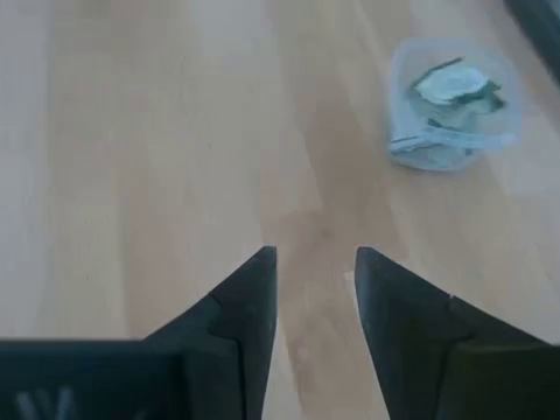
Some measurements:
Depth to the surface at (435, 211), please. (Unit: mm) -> 274 mm
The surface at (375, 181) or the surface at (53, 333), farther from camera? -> The surface at (375, 181)
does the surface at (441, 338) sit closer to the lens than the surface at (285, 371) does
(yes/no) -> Yes
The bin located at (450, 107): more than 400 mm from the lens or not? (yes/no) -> No
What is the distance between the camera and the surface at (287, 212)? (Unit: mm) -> 264 mm
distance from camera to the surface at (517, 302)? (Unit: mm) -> 251 mm
